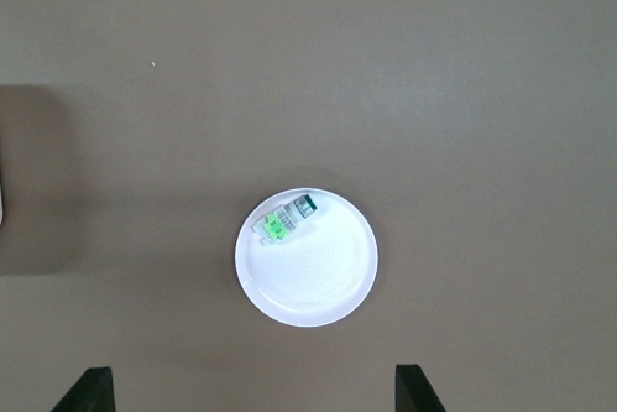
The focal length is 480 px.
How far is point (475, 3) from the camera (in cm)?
58.2
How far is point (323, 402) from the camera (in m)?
0.664
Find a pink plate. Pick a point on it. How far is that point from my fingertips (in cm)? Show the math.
Where the fingertips would meet: at (254, 375), depth ≈ 16.4 cm
Pink plate: at (308, 275), depth ≈ 63.8 cm
Ahead = object depth − fingertip depth = 63.8 − 16.4 = 47.4 cm
Right of the fingertips ≈ 4.1 cm
Down from the fingertips ≈ 3.9 cm
Straight-line distance = √(ahead² + right² + down²) = √(47.4² + 4.1² + 3.9²) = 47.7 cm
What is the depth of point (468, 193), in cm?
61.3
